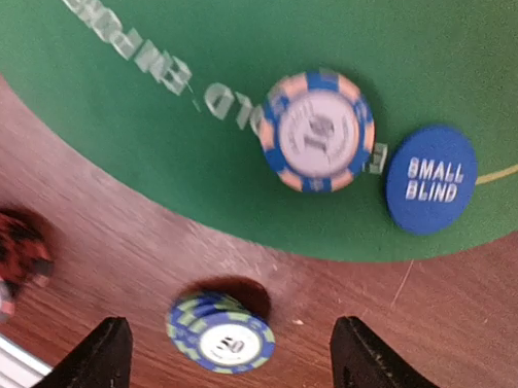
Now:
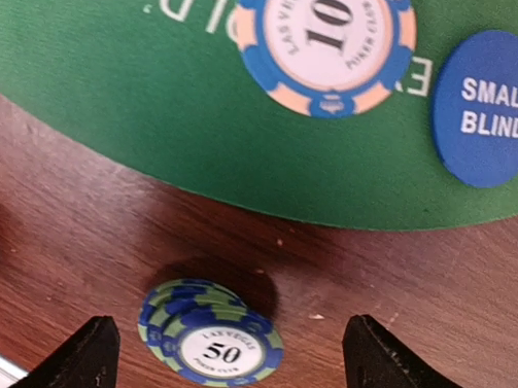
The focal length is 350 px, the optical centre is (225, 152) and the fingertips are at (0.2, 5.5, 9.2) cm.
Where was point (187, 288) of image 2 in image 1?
[208, 297]
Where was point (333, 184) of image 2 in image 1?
[314, 230]
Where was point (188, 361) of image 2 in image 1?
[205, 352]
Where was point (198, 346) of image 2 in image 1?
[214, 340]
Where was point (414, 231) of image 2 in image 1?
[371, 263]
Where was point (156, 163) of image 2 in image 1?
[193, 210]
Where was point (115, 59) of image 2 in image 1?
[170, 138]
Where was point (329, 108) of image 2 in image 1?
[315, 188]
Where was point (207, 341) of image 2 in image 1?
[221, 336]
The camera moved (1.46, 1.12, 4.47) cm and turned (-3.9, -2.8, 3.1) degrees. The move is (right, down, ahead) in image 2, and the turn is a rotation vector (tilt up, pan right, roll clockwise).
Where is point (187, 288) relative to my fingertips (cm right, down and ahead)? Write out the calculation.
Match in image 1: (208, 297)
Lens distortion: small
Without the rotation = (208, 297) rotated by (3.9, 2.8, -3.1) degrees = (232, 270)
Disparity in x = 232 - 187 = 45 px
Pixels from centre = 232 - 225 = 7 px
Depth = (focal length * move right - pixels from centre * move ahead) / disparity = (350 * 1.46 - 7 * 4.47) / 45 = (511 - 31.29) / 45 = 479.71 / 45 = 10.7 cm
Right of the camera: about -1.2 cm
Down from the camera: about 4.4 cm
Offset = (right, down, depth) - fingertips = (-1.2, 4.4, 10.7) - (0.2, 5.5, 9.2) = (-1.4, -1.1, 1.5) cm
Between the fingers? no
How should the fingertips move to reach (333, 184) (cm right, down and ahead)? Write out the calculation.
Match in image 1: (314, 230)
Lens distortion: too large to triangulate
Depth by eye: about 9.6 cm
Right of the camera = (x - centre x) * depth / focal length = (333 - 225) * 9.6 / 350 = 3.0 cm
Down from the camera = (y - centre y) * depth / focal length = (184 - 152) * 9.6 / 350 = 0.9 cm
Offset = (right, down, depth) - fingertips = (3.0, 0.9, 9.6) - (0.2, 5.5, 9.2) = (2.8, -4.6, 0.4) cm
Between the fingers? no
